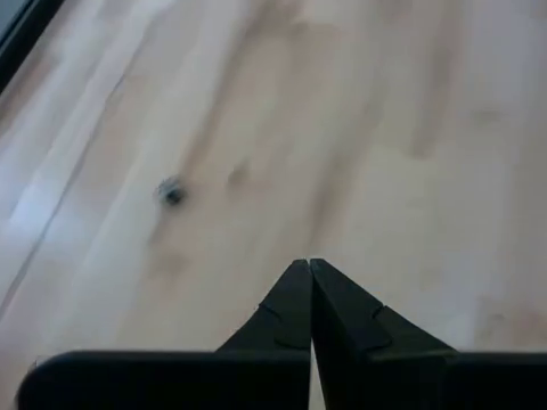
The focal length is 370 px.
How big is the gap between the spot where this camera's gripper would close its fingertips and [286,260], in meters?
0.13

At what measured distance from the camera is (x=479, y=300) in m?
0.21

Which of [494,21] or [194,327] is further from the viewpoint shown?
[494,21]

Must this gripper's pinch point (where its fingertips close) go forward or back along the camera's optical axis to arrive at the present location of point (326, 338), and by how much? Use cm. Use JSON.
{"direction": "back", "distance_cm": 2.7}

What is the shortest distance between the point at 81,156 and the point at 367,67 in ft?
0.81

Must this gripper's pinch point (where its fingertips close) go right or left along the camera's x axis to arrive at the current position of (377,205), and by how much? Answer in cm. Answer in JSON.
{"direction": "right", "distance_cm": 5.8}

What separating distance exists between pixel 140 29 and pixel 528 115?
1.120 feet

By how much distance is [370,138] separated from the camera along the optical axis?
0.860ft

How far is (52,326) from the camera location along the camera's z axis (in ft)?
0.85

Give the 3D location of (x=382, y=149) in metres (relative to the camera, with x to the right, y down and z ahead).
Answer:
(0.076, -0.039, 0.257)

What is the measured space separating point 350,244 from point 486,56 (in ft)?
0.57

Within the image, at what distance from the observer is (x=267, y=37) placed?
12.62 inches

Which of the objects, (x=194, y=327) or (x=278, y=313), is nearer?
(x=278, y=313)

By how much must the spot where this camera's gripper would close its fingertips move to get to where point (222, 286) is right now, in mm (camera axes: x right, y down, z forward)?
(-45, 34, 135)

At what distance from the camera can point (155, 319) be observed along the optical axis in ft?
0.81

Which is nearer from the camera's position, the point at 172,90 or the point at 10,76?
the point at 172,90

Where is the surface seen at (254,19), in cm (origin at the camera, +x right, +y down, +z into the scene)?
(-1.7, -16.7, 33.2)

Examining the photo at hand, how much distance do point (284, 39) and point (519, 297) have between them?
10.18 inches

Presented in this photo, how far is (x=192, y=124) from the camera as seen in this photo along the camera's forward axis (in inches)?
11.88

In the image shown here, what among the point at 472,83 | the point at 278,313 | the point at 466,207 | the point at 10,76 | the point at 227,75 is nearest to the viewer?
the point at 278,313

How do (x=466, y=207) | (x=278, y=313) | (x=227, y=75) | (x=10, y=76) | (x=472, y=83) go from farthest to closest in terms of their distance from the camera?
(x=10, y=76) → (x=227, y=75) → (x=472, y=83) → (x=466, y=207) → (x=278, y=313)

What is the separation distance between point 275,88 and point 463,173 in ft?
0.51

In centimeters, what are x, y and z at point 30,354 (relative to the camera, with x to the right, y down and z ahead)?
(-17.0, 10.5, 25.5)

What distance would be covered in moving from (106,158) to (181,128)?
2.71 inches

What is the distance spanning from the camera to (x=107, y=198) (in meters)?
0.29

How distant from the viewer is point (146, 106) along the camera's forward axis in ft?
1.05

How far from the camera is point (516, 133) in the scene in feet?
0.79
